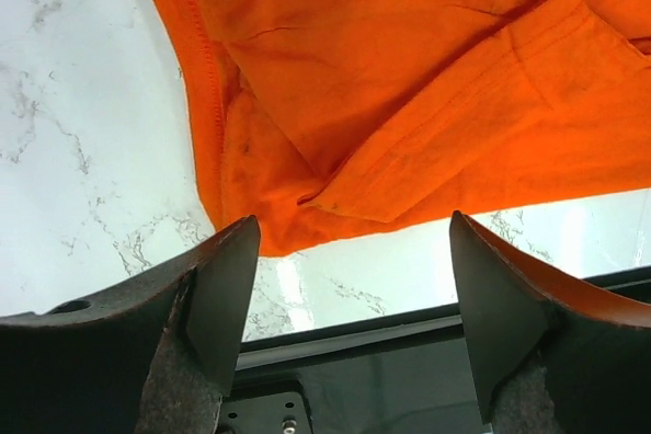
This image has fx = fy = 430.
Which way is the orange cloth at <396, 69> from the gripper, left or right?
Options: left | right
right
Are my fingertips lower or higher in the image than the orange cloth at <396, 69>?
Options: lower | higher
lower
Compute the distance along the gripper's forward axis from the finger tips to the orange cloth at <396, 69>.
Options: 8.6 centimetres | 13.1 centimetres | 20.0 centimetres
8.6 centimetres
